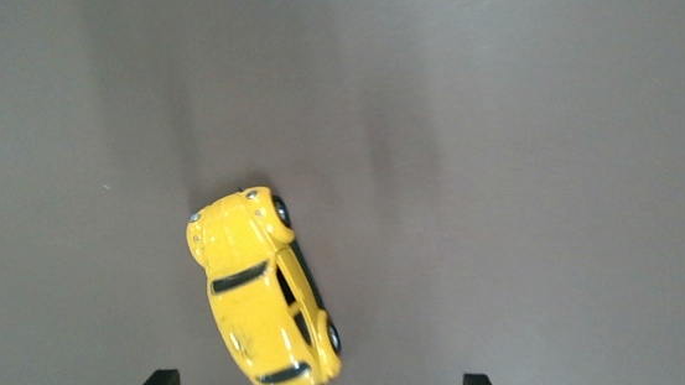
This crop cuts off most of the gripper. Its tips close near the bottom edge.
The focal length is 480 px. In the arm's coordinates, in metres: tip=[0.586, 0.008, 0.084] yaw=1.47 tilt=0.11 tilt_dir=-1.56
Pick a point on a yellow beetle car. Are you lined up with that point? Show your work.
Yellow beetle car: pixel (278, 331)
Spot straight below the gripper: (352, 303)
Gap right in the picture ≈ -0.029 m
Gap up in the picture ≈ -0.001 m
Picture right, in the arm's axes = (cos(yaw), sin(yaw)) = (cos(1.47), sin(1.47)) = (0.101, 0.995)
Picture up, in the arm's axes = (-sin(yaw), cos(yaw)) = (-0.995, 0.101)
Move = gap right × picture right + gap up × picture up = -0.029 × (0.101, 0.995) + (-0.001) × (-0.995, 0.101) = (-0.002, -0.029) m
Goal = tip + move = (0.586, 0.008) + (-0.002, -0.029) = (0.584, -0.021) m
Length of the move = √((-0.002)² + (-0.029)²) = 0.029 m
Lined up (within 0.02 m)? 0.029 ≥ 0.02, so no
